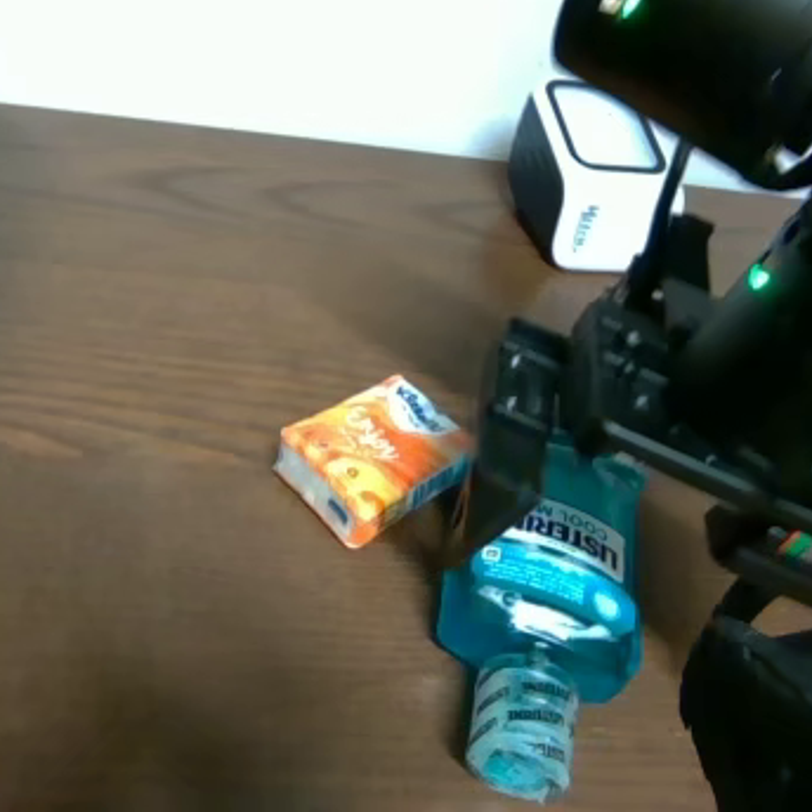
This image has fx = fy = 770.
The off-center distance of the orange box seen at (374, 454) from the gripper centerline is 2.4 centimeters right.
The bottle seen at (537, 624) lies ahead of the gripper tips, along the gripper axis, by 12.5 centimeters.
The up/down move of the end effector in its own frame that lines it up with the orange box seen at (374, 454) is 9.0 centimeters down.
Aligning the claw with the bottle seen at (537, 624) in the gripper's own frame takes 7.5 centimeters right and 11.2 centimeters down.
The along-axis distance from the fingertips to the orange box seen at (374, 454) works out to 20.0 centimeters.
